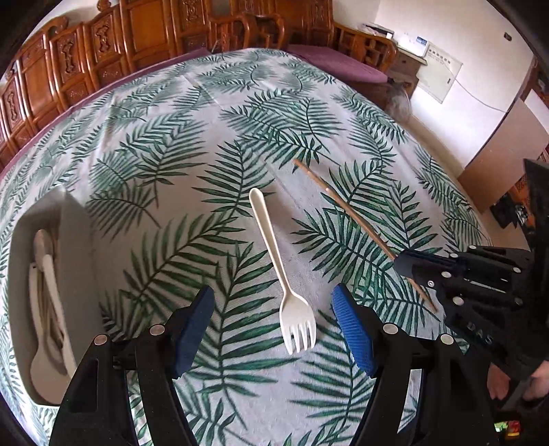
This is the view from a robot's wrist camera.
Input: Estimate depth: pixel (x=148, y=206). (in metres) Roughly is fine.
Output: 0.19 metres.
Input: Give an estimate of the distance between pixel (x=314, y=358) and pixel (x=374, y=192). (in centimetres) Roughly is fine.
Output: 19 centimetres.
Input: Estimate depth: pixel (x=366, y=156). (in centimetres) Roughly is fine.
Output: 25 centimetres.
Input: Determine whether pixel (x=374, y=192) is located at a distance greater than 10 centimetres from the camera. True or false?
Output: True.
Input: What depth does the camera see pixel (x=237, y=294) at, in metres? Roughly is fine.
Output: 0.16 metres.
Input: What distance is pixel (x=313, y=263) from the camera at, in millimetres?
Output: 176 millimetres.
